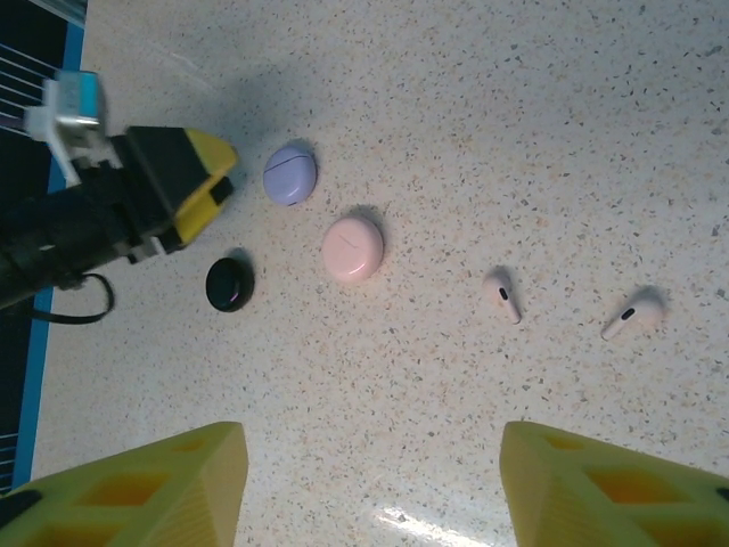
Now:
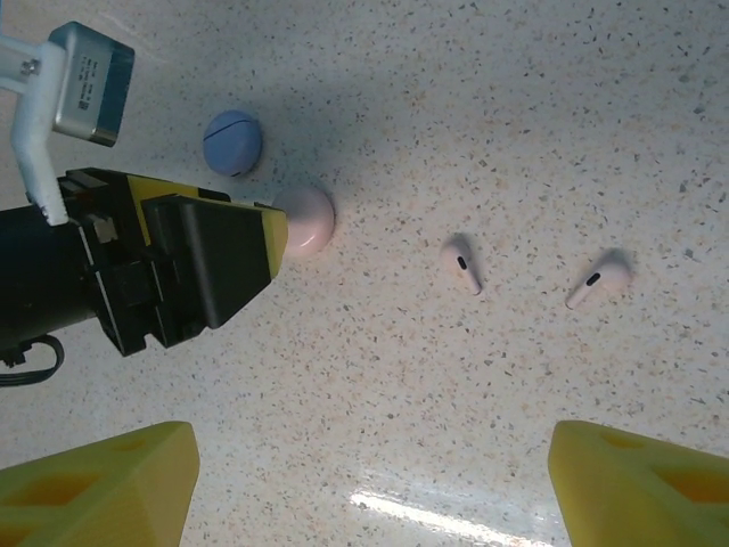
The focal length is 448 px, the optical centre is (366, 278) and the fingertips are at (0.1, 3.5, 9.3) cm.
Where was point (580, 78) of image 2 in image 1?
[617, 127]
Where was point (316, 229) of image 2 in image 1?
[365, 257]
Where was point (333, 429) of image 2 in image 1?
[375, 443]
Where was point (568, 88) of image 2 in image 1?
[606, 136]
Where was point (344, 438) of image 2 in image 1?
[387, 453]
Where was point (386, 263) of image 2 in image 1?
[431, 291]
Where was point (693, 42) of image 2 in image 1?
[725, 99]
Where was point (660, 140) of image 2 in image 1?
[693, 187]
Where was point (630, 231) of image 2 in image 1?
[664, 270]
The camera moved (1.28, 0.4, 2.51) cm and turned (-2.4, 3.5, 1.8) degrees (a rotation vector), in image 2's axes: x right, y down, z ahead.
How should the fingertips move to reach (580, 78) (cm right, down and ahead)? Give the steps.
Same point in image 1: (617, 127)
Lens distortion: small
Without the rotation = (617, 127) rotated by (2.4, -3.5, -1.8) degrees = (581, 104)
Shift in y = 104 - 78 = 26 px
Pixels from centre = 104 - 278 = -174 px
Depth = (focal length * move down - pixels from centre * move ahead) / shift = (448 * 0.4 - (-174) * 2.51) / 26 = (179.2 - (-436.74)) / 26 = 615.94 / 26 = 23.7 cm
Right of the camera: about 11.5 cm
Down from the camera: about -10.7 cm
Offset = (right, down, depth) - fingertips = (11.5, -10.7, 23.7) - (0.1, 3.5, 9.3) = (11.4, -14.2, 14.4) cm
Between the fingers? no
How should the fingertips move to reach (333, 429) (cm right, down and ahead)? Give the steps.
Same point in image 1: (375, 443)
Lens distortion: small
Without the rotation = (375, 443) rotated by (2.4, -3.5, -1.8) degrees = (353, 422)
Shift in x = 353 - 333 = 20 px
Pixels from centre = 353 - 366 = -13 px
Depth = (focal length * move right - pixels from centre * move ahead) / shift = (448 * 1.28 - (-13) * 2.51) / 20 = (573.44 - (-32.63)) / 20 = 606.07 / 20 = 30.3 cm
Right of the camera = (x - centre x) * depth / focal length = (333 - 366) * 30.3 / 448 = -2.2 cm
Down from the camera = (y - centre y) * depth / focal length = (429 - 278) * 30.3 / 448 = 10.2 cm
Offset = (right, down, depth) - fingertips = (-2.2, 10.2, 30.3) - (0.1, 3.5, 9.3) = (-2.3, 6.7, 21.0) cm
Between the fingers? no
